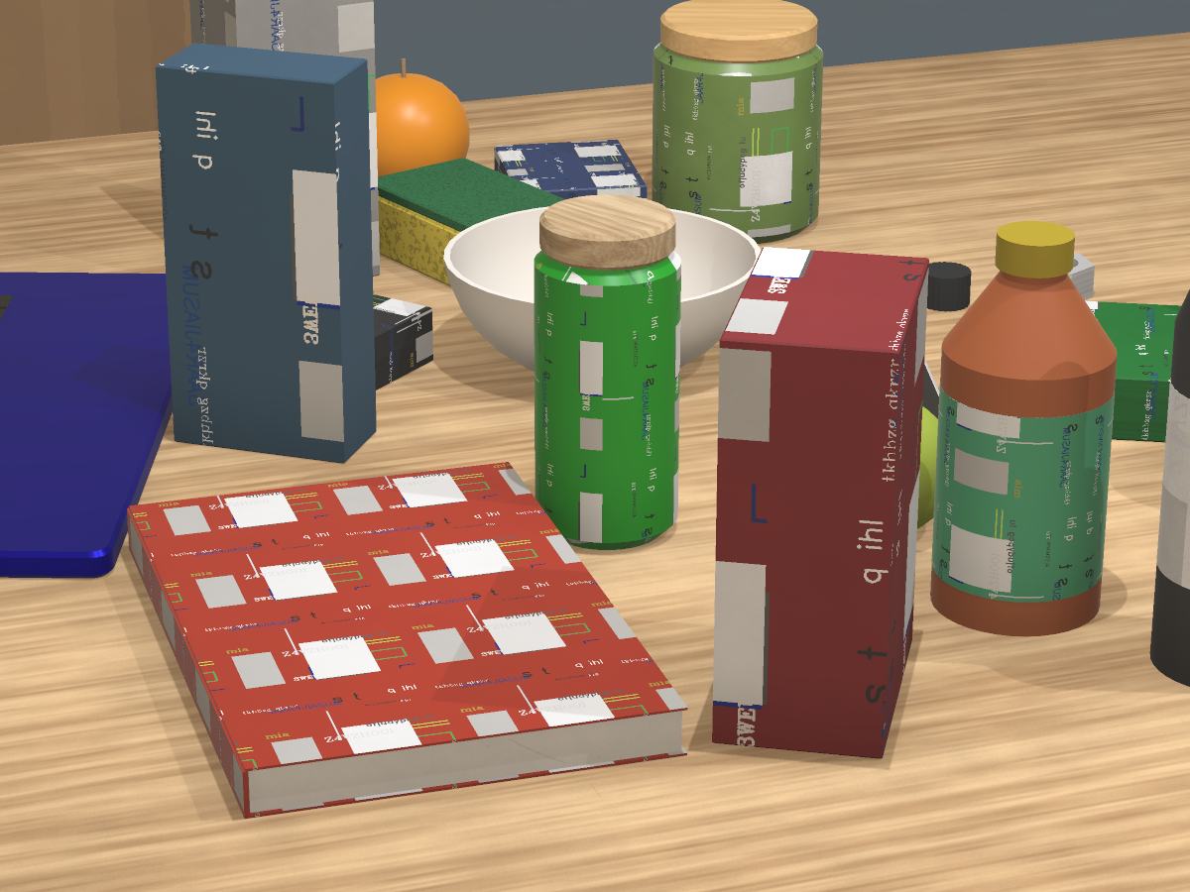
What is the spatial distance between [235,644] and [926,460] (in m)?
0.303

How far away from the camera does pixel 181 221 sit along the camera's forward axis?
143.2 centimetres

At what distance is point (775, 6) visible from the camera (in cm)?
173.7

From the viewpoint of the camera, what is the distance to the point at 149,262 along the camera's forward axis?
66.93 inches

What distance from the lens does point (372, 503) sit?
1.363m

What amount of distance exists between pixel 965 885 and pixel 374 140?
661mm

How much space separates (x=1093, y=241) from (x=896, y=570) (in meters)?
0.581

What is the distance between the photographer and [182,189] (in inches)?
56.15

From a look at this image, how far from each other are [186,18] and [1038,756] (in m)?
2.840

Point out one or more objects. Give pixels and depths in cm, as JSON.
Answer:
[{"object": "bottle", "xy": [1023, 446], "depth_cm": 126.2}, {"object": "jar", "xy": [739, 114], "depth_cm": 169.4}]

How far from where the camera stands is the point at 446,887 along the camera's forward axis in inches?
43.80

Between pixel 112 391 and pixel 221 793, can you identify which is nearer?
pixel 221 793

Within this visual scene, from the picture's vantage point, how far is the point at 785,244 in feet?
5.672

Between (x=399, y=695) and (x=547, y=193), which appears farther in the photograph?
(x=547, y=193)

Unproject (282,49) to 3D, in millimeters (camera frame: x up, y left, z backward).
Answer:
(195, 154, -1612)

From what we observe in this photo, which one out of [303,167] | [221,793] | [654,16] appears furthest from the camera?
[654,16]

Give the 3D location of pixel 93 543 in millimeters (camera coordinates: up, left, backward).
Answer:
(-40, 205, -1344)

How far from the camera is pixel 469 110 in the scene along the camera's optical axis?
1.952m
